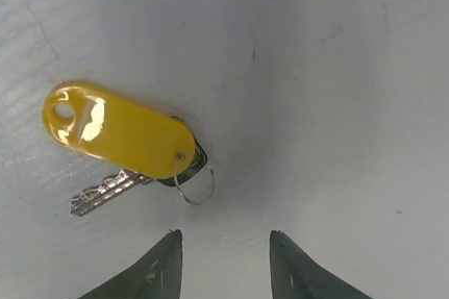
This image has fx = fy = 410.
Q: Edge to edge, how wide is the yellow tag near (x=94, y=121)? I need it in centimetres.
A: 2.0 centimetres
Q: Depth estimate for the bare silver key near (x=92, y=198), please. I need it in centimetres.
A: 14.5 centimetres
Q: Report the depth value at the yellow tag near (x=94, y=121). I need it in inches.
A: 4.9 inches
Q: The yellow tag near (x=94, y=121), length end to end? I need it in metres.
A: 0.049 metres
